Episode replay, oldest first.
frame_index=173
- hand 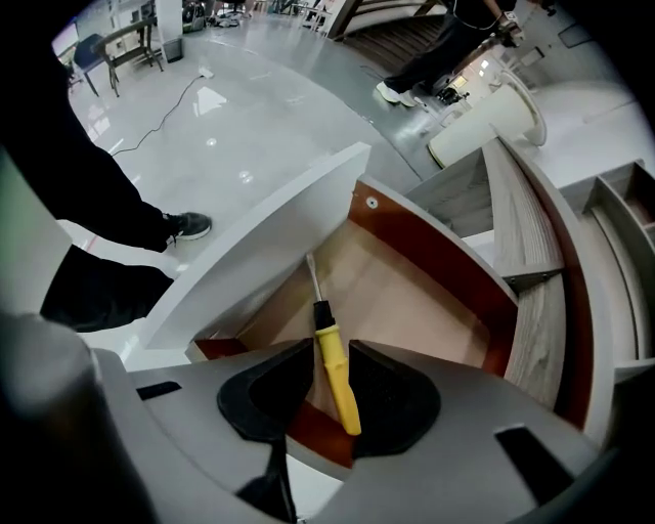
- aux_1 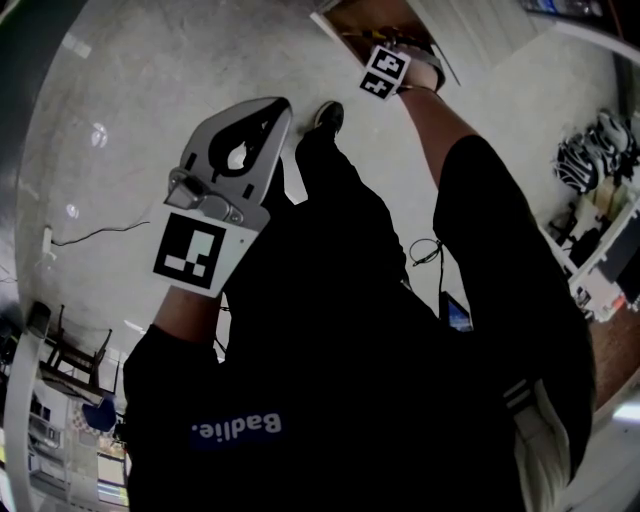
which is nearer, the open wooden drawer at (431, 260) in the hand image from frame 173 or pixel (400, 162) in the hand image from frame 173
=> open wooden drawer at (431, 260) in the hand image from frame 173
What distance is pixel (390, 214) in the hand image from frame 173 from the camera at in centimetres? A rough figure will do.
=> 13
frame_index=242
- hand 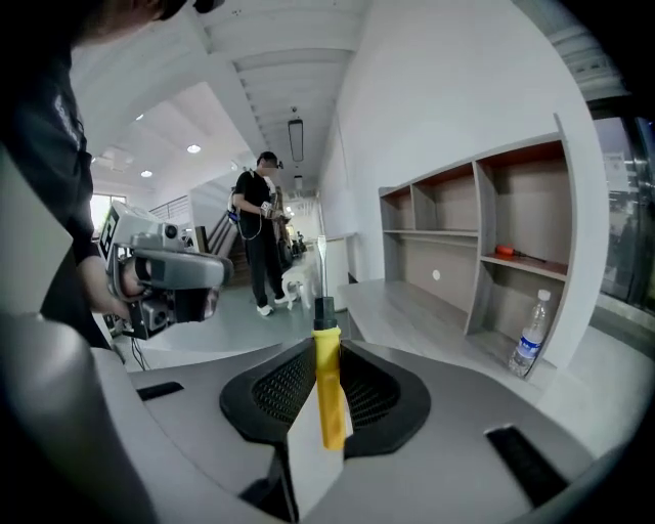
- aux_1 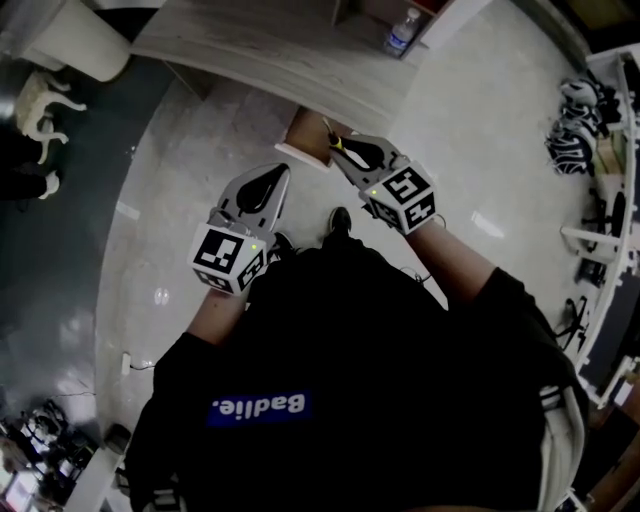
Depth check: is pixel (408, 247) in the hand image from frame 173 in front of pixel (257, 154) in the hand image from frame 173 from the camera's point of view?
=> yes
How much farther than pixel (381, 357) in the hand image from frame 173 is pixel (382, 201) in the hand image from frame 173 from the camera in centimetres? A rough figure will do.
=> 5
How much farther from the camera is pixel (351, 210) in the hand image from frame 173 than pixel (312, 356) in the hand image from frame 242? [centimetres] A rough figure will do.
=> 6
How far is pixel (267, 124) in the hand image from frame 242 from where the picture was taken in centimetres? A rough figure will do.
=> 166
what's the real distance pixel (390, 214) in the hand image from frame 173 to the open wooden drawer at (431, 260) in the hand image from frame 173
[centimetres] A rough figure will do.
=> 6
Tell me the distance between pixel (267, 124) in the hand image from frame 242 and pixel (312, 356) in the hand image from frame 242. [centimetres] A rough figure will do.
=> 268
